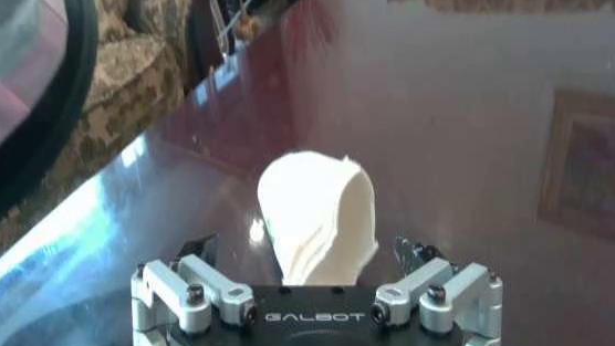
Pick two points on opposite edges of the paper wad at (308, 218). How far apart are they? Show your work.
Physical span ~ 8.0 cm
Opposite edges: (264, 222), (375, 214)
Apparent span = sqrt((375 - 264)**2 + (222 - 214)**2) = 111 px
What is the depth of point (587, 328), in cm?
22.3
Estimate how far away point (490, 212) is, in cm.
30.1
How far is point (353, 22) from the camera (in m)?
0.65
